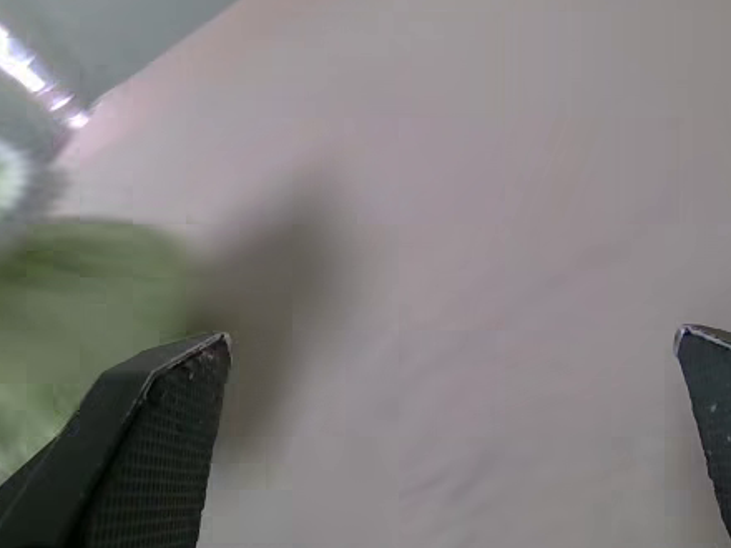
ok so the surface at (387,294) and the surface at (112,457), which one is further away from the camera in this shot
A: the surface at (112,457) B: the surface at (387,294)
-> B
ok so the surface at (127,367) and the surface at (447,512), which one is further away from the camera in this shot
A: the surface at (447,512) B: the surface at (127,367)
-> A
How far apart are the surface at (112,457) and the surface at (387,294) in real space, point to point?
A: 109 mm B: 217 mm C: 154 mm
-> C
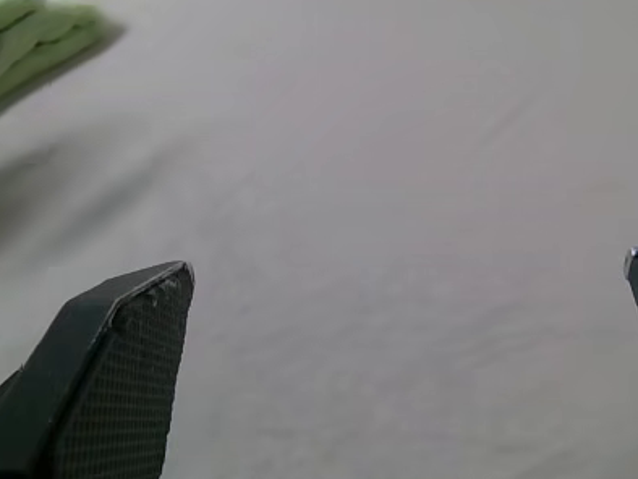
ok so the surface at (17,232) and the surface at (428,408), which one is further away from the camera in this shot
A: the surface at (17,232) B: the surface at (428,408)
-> A
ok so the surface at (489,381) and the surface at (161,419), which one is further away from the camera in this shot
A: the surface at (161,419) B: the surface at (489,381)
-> B
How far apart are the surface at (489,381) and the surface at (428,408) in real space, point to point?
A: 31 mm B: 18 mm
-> B
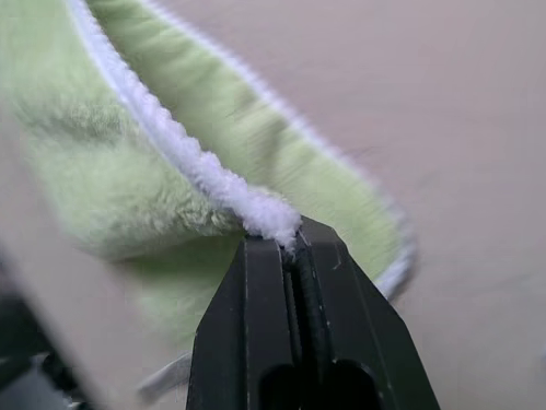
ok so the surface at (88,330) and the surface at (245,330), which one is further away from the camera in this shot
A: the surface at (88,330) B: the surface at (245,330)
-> A
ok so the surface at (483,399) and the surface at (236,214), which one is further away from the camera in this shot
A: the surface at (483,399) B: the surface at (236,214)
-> A
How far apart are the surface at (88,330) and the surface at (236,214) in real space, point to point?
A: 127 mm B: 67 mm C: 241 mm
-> A
